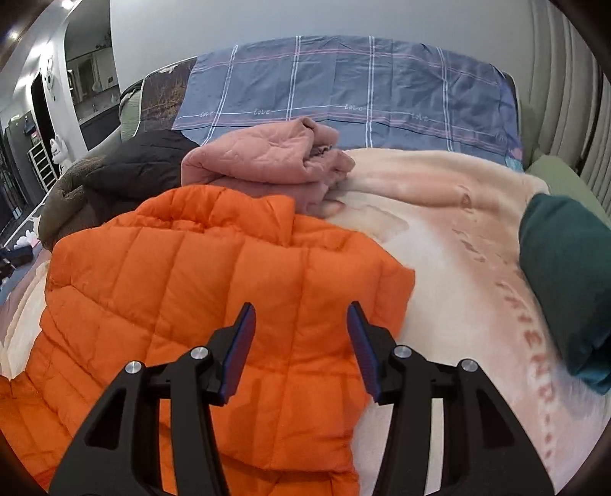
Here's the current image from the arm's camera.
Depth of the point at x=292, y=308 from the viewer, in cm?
15.2 cm

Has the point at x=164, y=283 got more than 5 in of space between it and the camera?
yes

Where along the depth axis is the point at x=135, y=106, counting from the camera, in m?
0.940 m

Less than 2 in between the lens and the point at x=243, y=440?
no

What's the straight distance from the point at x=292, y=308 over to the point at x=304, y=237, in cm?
9.1 cm

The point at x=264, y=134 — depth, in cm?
31.1 cm

